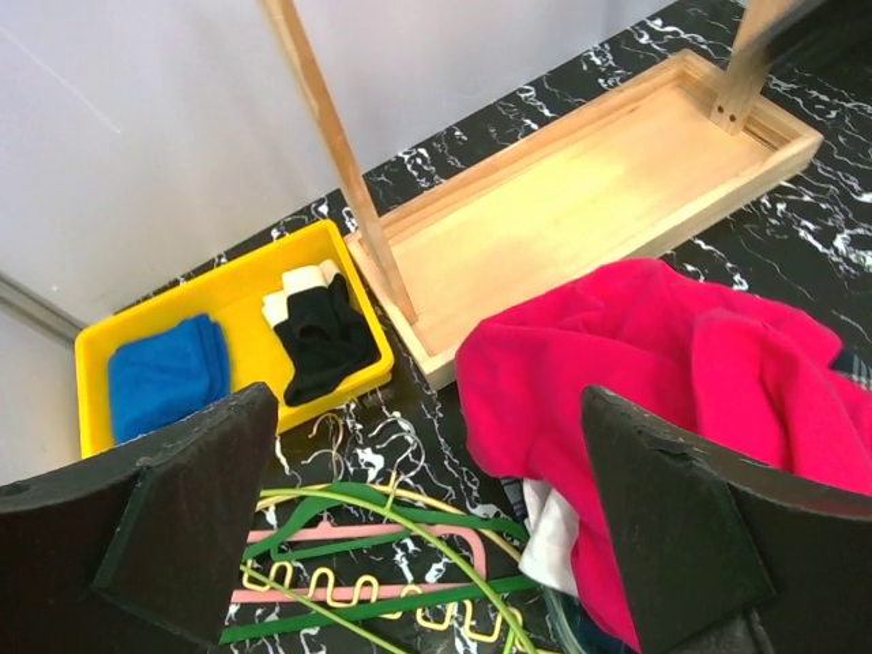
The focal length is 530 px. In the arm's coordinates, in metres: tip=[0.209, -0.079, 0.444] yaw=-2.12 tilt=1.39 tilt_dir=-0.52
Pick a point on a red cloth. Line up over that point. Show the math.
Red cloth: at (728, 364)
Where the gripper would land: (513, 569)
Gap right in the image ≈ 0.152 m
Gap up in the image ≈ 0.091 m
Image right, in the arm's axes = (cos(yaw), sin(yaw)) = (cos(-2.12), sin(-2.12)) = (-0.522, -0.853)
Image up, in the arm's axes = (-sin(yaw), cos(yaw)) = (0.853, -0.522)
Move = gap right · image right + gap up · image up = 0.152 · (-0.522, -0.853) + 0.091 · (0.853, -0.522) = (-0.002, -0.177) m
Goal = tip + move = (0.209, -0.079) + (-0.002, -0.177) = (0.207, -0.256) m
Length of the move = √((-0.002)² + (-0.177)²) = 0.177 m
Lined up before moving (within 0.02 m)? 0.177 ≥ 0.02, so no
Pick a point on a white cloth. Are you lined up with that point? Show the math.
White cloth: at (552, 523)
Where the gripper would land: (513, 569)
Gap right in the image ≈ 0.038 m
Gap up in the image ≈ 0.017 m
Image right, in the arm's axes = (cos(yaw), sin(yaw)) = (cos(-2.12), sin(-2.12)) = (-0.522, -0.853)
Image up, in the arm's axes = (-sin(yaw), cos(yaw)) = (0.853, -0.522)
Move = gap right · image right + gap up · image up = 0.038 · (-0.522, -0.853) + 0.017 · (0.853, -0.522) = (-0.005, -0.041) m
Goal = tip + move = (0.209, -0.079) + (-0.005, -0.041) = (0.204, -0.120) m
Length of the move = √((-0.005)² + (-0.041)²) = 0.041 m
Lined up (within 0.02 m)? 0.041 ≥ 0.02, so no
